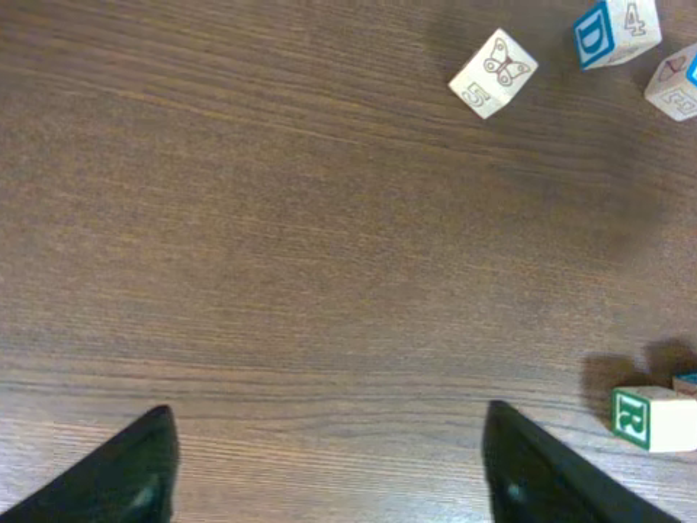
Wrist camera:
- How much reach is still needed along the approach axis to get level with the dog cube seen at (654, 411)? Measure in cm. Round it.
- ~13 cm
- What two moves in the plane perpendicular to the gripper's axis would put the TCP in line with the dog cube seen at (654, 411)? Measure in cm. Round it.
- 18 cm right, then 12 cm down
